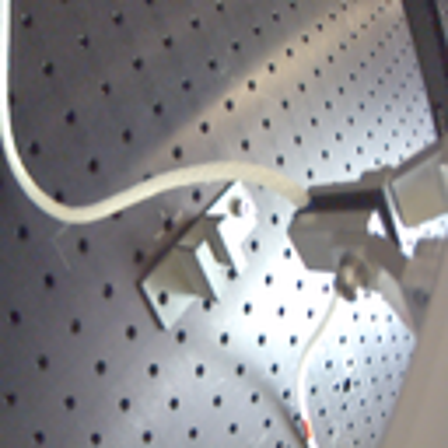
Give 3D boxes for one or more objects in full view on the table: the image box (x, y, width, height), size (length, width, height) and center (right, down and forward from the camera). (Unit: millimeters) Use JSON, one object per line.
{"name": "metal bracket", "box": [140, 182, 116, 147], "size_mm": [87, 41, 29], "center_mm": [-5, 19, 227]}

